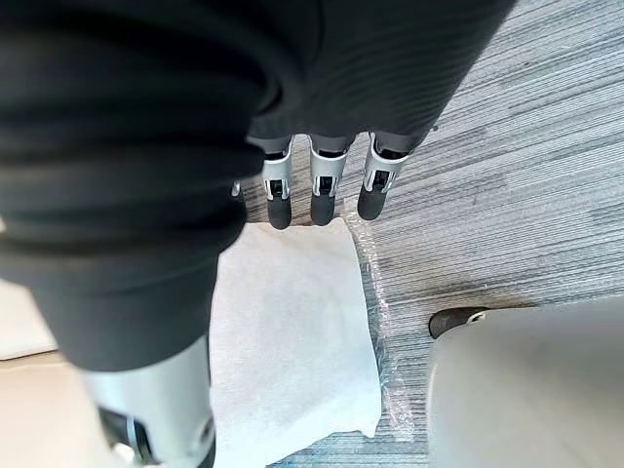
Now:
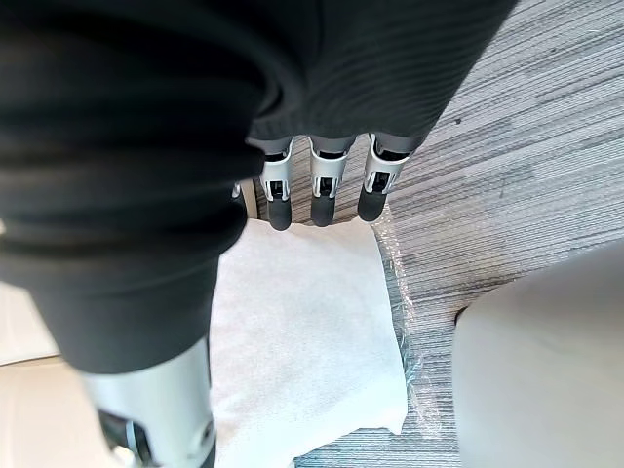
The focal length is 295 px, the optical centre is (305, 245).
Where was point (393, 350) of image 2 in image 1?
[368, 353]
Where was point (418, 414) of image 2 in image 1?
[392, 417]
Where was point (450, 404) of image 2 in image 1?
[423, 406]
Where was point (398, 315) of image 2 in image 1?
[373, 318]
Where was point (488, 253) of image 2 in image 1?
[461, 258]
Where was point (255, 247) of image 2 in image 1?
hidden
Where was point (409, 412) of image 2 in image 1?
[383, 415]
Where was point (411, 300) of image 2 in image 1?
[387, 303]
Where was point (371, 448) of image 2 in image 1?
[345, 451]
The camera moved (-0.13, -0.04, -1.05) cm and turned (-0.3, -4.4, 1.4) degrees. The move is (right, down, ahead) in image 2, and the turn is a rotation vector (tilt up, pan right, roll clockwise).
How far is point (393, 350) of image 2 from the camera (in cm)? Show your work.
In image 1: (368, 353)
Lens distortion: small
Corrected for the turn = (368, 353) rotated by (0.3, 4.4, -1.4) degrees = (395, 352)
Parallax in x = 395 - 393 = 2 px, too small to triangulate
Depth by eye ≈ 51.7 cm
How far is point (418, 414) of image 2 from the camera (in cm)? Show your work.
In image 1: (392, 417)
Lens distortion: small
Corrected for the turn = (392, 417) rotated by (0.3, 4.4, -1.4) degrees = (421, 417)
Parallax in x = 421 - 418 = 3 px, too small to triangulate
Depth by eye ≈ 54.5 cm
